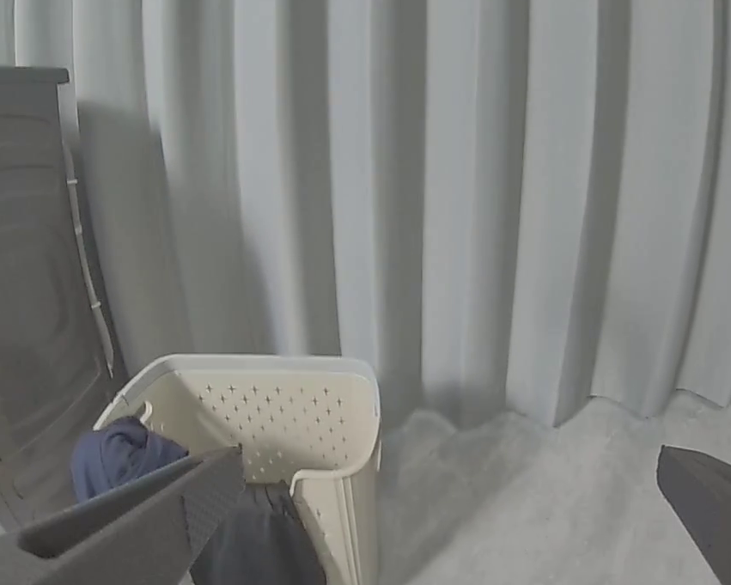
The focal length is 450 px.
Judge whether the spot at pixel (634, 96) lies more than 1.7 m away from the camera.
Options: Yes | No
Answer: No
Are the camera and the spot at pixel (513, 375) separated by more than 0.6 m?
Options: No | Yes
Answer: Yes
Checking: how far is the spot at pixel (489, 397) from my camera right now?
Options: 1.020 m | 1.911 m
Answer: 1.020 m
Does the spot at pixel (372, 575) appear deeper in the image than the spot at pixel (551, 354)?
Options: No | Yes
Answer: No
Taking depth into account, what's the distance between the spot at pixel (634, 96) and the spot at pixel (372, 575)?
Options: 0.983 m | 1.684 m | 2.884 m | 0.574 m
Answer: 0.983 m
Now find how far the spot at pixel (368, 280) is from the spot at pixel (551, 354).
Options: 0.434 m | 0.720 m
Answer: 0.434 m
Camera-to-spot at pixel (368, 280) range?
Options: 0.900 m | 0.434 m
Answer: 0.900 m
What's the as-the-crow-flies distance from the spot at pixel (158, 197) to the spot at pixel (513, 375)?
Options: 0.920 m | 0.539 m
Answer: 0.920 m
